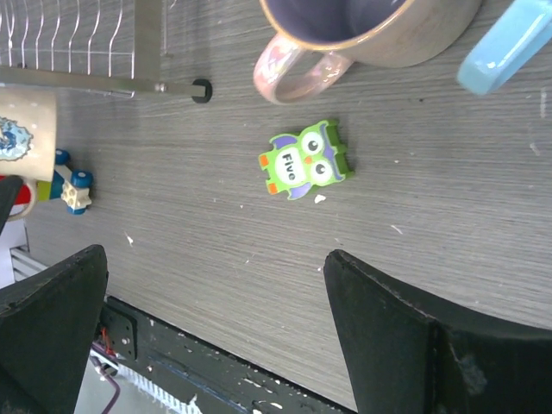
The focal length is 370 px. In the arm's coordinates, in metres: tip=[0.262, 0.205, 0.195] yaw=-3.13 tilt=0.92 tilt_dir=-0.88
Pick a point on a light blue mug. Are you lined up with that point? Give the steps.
Light blue mug: pixel (532, 19)
Where the gripper would land if lowered straight down: (369, 197)
Error right in the picture ≈ 0.087 m
Error up in the picture ≈ 0.089 m
Picture right, in the arm's axes = (cos(yaw), sin(yaw)) = (cos(-3.13), sin(-3.13)) = (-1.000, -0.012)
Picture up, in the arm's axes = (-sin(yaw), cos(yaw)) = (0.012, -1.000)
Move = error right × picture right + error up × picture up = 0.087 × (-1.000, -0.012) + 0.089 × (0.012, -1.000) = (-0.086, -0.090) m
Goal = tip + move = (0.262, 0.205) + (-0.086, -0.090) = (0.176, 0.115) m
Length of the move = √((-0.086)² + (-0.090)²) = 0.124 m
Lined up (within 0.02 m)? 0.124 ≥ 0.02, so no
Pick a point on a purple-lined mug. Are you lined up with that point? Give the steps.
Purple-lined mug: pixel (390, 34)
Where the gripper would land if lowered straight down: (369, 197)
Error right in the picture ≈ 0.038 m
Error up in the picture ≈ 0.092 m
Picture right, in the arm's axes = (cos(yaw), sin(yaw)) = (cos(-3.13), sin(-3.13)) = (-1.000, -0.012)
Picture up, in the arm's axes = (-sin(yaw), cos(yaw)) = (0.012, -1.000)
Move = error right × picture right + error up × picture up = 0.038 × (-1.000, -0.012) + 0.092 × (0.012, -1.000) = (-0.037, -0.092) m
Goal = tip + move = (0.262, 0.205) + (-0.037, -0.092) = (0.225, 0.113) m
Length of the move = √((-0.037)² + (-0.092)²) = 0.099 m
Lined up (within 0.02 m)? 0.099 ≥ 0.02, so no
